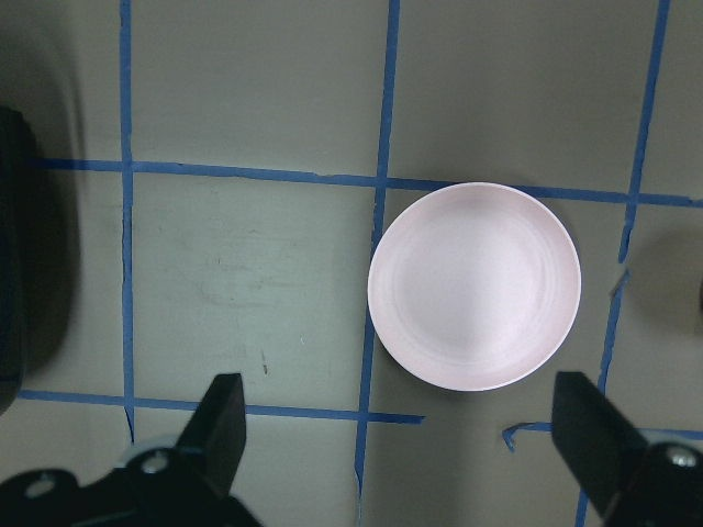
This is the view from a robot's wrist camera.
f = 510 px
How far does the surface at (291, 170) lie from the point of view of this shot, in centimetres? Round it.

48

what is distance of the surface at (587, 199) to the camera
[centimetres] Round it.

49

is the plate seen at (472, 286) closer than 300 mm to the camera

no

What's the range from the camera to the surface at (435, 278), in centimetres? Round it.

49

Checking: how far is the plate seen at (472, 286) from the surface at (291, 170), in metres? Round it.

0.20

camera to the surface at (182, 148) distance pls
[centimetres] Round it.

48

